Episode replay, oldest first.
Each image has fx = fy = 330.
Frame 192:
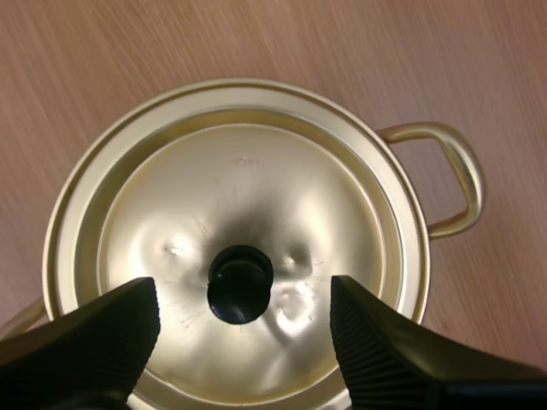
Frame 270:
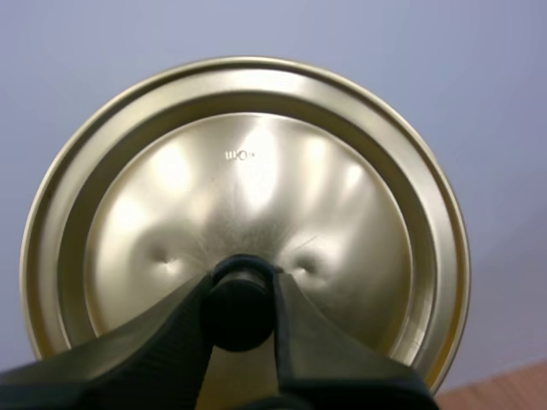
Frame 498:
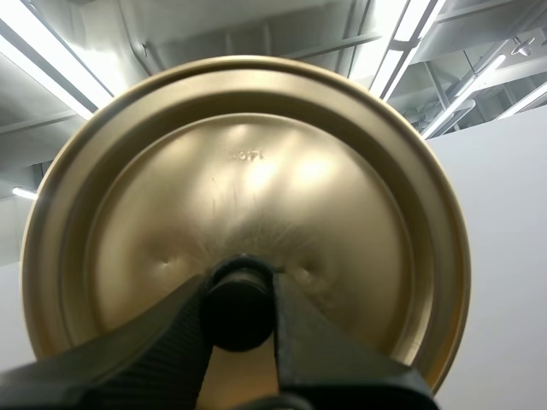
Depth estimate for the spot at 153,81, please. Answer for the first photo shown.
roughly 209 millimeters
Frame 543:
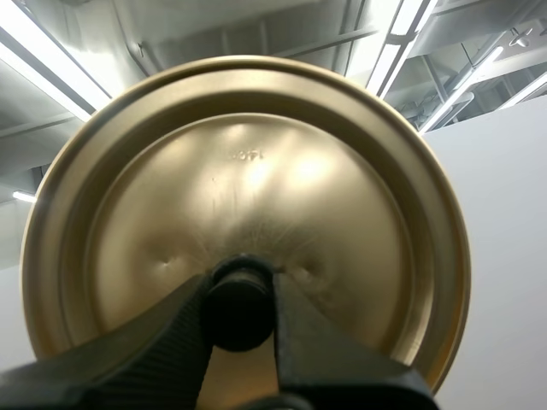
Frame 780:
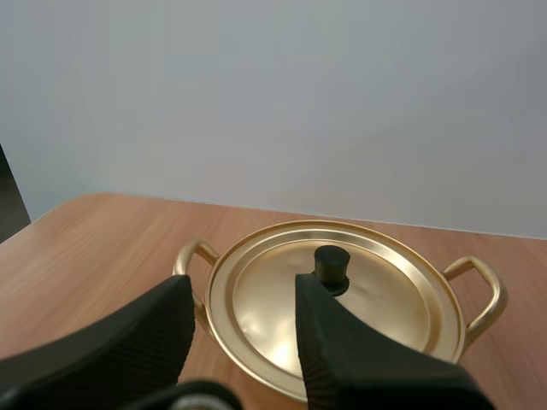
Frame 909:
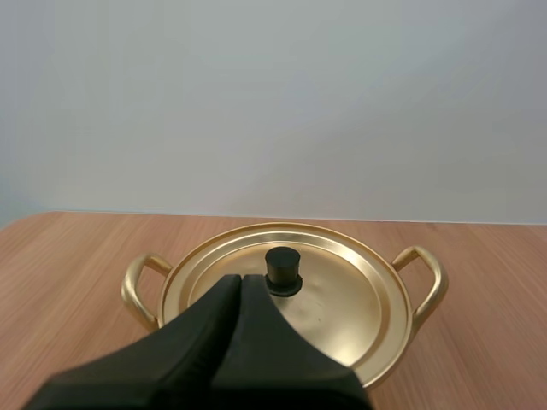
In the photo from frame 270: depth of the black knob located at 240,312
roughly 109 millimeters
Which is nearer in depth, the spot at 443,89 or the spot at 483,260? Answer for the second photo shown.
the spot at 443,89
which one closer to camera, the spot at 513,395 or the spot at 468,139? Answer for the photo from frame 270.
the spot at 468,139
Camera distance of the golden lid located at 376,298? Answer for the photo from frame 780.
roughly 220 millimeters
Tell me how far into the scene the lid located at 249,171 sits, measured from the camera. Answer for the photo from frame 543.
roughly 155 millimeters
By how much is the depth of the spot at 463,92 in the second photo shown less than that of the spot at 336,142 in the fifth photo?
153 millimeters
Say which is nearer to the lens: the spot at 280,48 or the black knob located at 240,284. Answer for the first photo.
the black knob located at 240,284
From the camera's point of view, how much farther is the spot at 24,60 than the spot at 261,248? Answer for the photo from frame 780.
roughly 125 millimeters
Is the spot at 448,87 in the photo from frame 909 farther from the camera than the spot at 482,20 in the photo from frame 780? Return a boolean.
true
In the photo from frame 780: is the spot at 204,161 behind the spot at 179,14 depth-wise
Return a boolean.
true
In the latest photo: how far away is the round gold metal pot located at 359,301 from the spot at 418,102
roughly 255 millimeters
